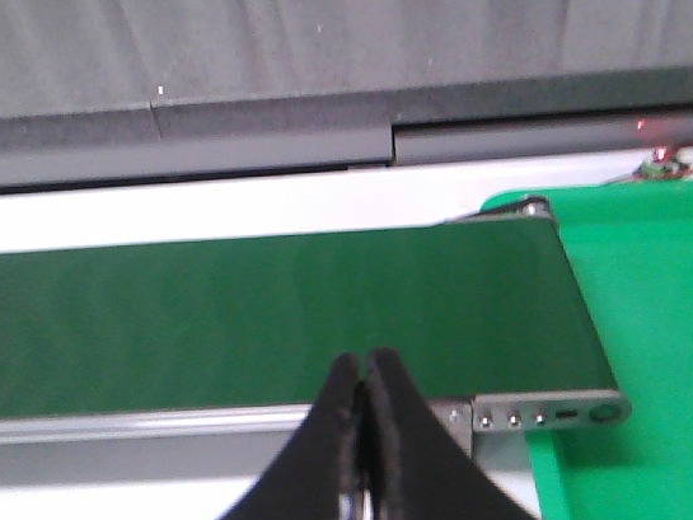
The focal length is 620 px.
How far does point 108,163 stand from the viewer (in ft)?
2.047

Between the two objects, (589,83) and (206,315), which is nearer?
(206,315)

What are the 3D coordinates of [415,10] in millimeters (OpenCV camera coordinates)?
(76, -277, 685)

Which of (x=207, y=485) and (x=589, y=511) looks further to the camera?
(x=207, y=485)

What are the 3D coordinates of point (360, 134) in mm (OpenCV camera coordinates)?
(14, -122, 603)

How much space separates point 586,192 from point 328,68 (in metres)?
0.264

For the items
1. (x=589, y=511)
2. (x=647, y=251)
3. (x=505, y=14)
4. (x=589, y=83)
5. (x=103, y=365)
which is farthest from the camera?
(x=505, y=14)

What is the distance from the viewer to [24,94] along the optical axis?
23.99 inches

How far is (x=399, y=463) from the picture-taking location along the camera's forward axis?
78mm

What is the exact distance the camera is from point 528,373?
1.119 ft

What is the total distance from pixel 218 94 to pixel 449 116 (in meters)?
0.214

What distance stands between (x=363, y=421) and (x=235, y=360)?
28.8 centimetres

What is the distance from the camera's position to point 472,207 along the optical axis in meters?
0.564

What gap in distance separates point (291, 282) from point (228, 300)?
4.2 centimetres

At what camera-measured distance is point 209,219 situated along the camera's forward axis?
0.589m

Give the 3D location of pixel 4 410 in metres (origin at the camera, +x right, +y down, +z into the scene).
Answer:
(-0.189, 0.083, 0.359)

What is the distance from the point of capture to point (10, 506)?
1.292 ft

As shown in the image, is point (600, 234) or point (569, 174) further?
point (569, 174)

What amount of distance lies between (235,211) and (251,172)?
61mm

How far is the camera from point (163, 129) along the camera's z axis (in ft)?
1.918

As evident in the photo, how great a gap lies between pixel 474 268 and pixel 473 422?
0.104 meters

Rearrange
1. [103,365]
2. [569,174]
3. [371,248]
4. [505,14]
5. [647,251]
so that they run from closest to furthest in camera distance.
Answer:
[103,365] < [371,248] < [647,251] < [569,174] < [505,14]

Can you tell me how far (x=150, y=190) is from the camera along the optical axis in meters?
0.637
